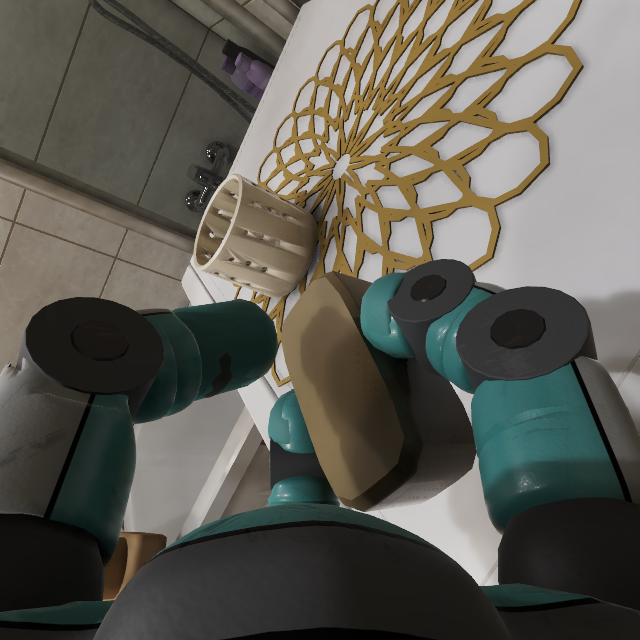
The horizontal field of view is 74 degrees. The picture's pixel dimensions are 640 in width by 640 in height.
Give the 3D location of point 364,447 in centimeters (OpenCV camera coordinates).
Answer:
(1.1, 3.2, 10.7)

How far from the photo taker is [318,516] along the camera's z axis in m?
0.034

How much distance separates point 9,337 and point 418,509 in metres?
1.360

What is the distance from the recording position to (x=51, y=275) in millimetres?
1181

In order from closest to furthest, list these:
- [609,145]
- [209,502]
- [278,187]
[609,145]
[278,187]
[209,502]

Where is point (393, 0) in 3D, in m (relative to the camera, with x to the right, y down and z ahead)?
(0.064, -0.279, 0.371)

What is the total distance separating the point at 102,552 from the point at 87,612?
1.8cm

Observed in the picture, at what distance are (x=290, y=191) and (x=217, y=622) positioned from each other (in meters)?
0.426

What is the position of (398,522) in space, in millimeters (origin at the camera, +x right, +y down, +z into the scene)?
(39, 99, 209)

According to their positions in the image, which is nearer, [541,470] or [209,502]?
[541,470]

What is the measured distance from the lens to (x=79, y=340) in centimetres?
7.4

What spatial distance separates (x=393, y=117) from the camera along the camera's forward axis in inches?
12.37

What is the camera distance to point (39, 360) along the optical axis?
68 mm

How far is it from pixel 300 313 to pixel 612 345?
11.7cm

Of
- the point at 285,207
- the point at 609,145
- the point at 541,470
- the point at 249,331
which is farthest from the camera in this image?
the point at 285,207

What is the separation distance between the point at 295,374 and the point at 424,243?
14.7cm

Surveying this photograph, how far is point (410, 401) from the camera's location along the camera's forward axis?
10.3 centimetres

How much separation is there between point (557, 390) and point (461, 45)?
0.289m

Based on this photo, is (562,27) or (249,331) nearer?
(249,331)

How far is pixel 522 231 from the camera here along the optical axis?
7.94 inches

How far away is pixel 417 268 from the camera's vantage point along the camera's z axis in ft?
0.351

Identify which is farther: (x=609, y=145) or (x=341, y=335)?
(x=609, y=145)

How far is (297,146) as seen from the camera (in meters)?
0.440
